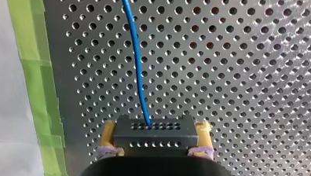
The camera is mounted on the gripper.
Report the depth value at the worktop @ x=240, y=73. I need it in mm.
316
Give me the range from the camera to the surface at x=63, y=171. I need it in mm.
419
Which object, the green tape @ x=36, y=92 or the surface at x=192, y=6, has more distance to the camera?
green tape @ x=36, y=92
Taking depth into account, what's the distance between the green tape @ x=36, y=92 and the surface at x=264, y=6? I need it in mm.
317
